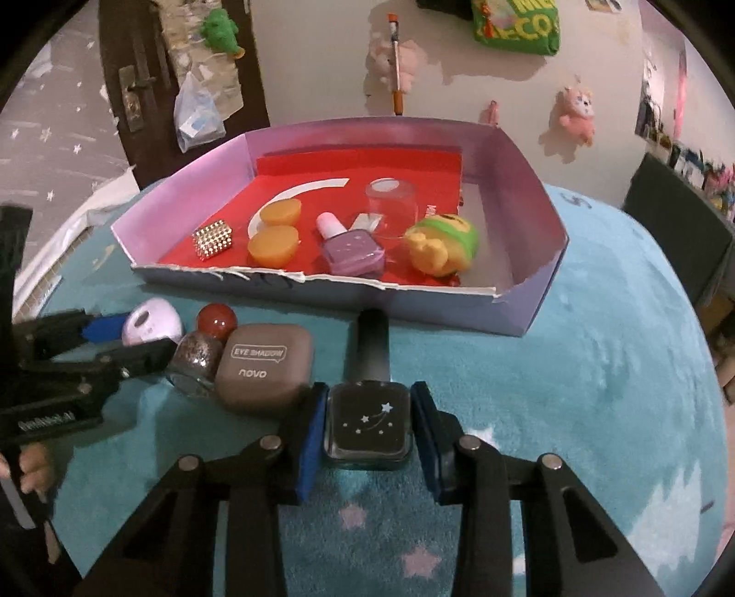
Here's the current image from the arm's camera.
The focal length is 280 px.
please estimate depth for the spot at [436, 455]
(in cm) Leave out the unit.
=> 7.6
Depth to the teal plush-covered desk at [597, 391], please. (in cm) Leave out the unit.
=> 11.3
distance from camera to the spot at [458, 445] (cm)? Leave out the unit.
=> 7.7
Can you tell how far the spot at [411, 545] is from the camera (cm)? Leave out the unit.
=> 8.4
